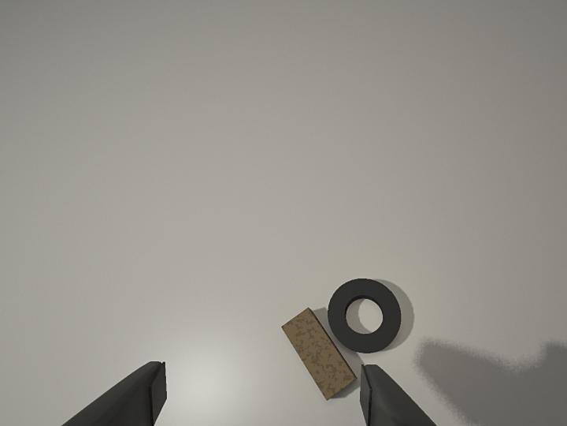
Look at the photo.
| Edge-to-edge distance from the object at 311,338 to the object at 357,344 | 0.5 cm |
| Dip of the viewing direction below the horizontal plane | 65 deg |
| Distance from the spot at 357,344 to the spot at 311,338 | 3.8 cm |
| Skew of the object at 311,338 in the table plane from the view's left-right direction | 57 deg |
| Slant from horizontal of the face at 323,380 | 0 deg |
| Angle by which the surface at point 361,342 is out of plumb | 90 deg |
